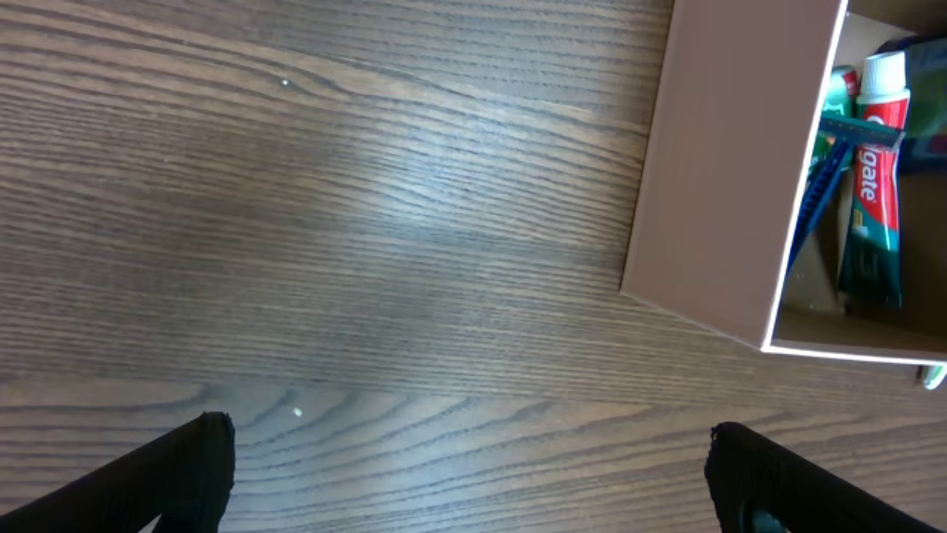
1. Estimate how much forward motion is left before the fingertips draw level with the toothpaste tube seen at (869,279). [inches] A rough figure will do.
Roughly 7 inches.
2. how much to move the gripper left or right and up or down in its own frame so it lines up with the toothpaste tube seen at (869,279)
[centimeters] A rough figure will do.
Move the gripper 24 centimeters right and 6 centimeters down.
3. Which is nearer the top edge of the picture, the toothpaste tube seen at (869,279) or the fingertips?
The toothpaste tube seen at (869,279) is nearer the top of the picture than the fingertips.
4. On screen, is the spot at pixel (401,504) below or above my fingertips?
In the frame, the spot at pixel (401,504) is below the fingertips.
